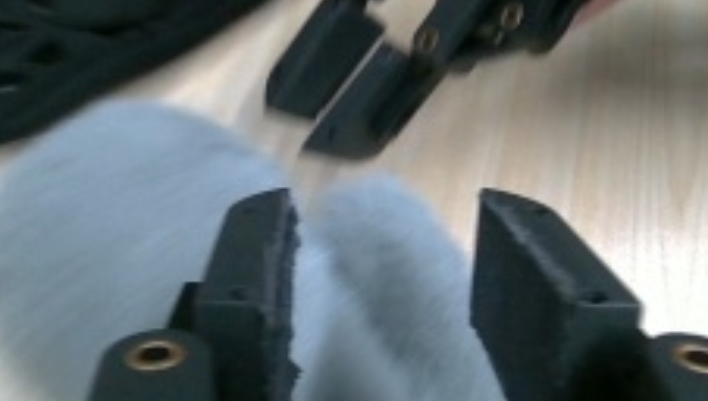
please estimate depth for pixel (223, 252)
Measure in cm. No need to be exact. About 9 cm from the camera.
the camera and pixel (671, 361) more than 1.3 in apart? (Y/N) Y.
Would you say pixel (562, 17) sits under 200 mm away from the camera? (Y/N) Y.
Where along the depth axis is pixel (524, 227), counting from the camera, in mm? Maybe 94 mm.
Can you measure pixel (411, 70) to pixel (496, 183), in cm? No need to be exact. I get 8 cm.
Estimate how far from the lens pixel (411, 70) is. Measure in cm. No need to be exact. It's roughly 19 cm from the lens.
